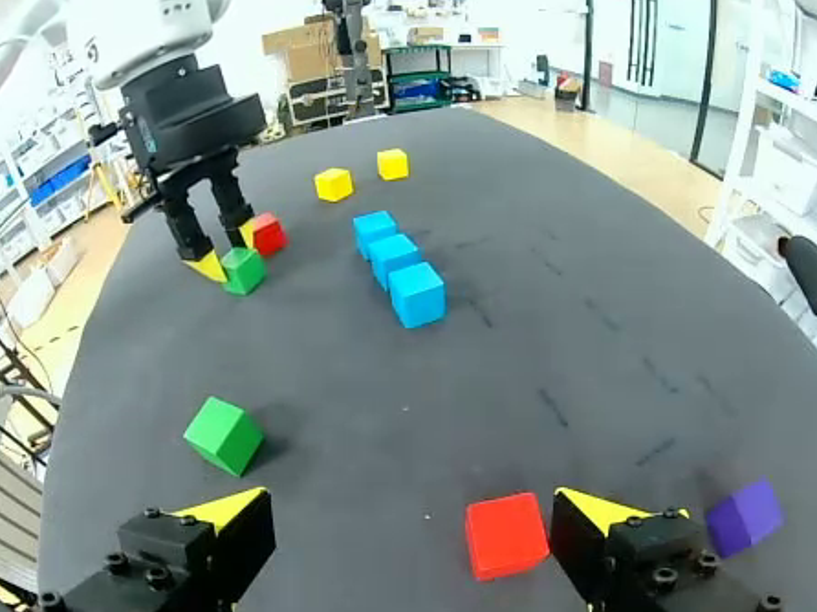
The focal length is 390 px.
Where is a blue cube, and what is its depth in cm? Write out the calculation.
Location: (416, 288)
Edges: (410, 267), (427, 323)
Size in the image = √((427 - 410)² + (323 - 267)²) = 59 px
True size ≈ 4.1 cm
Depth = focal length × true size / size in the image = 390 × 4.1 / 59 = 27.1 cm
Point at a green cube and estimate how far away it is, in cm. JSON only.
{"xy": [224, 435], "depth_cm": 18.5}
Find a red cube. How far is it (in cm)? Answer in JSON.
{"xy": [506, 526], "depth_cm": 14.8}
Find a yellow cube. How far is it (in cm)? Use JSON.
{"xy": [334, 184], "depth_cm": 40.0}
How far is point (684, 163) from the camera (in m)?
2.42
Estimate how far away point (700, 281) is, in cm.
29.3
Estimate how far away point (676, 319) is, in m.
0.26
